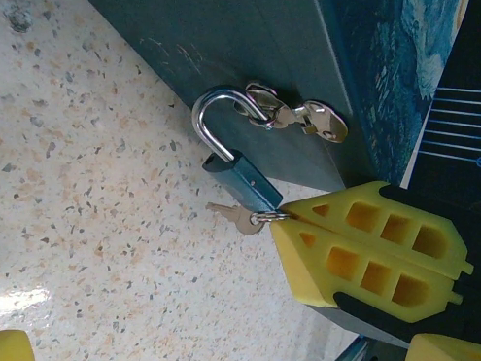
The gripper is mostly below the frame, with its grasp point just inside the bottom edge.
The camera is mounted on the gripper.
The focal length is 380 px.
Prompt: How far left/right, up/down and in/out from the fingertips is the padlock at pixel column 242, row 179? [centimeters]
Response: Right: 0.8 cm, up: 2.3 cm, forward: 5.6 cm.

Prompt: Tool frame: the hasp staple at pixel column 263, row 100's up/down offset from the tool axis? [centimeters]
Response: Up: 5.1 cm.

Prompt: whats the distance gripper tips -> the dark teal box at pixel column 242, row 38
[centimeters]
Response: 7.9 cm.

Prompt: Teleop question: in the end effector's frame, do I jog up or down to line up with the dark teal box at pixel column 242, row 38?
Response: Up.

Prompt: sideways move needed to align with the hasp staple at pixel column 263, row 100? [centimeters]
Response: Right: 1.3 cm.

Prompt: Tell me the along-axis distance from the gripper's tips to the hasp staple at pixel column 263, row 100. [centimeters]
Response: 5.2 cm.

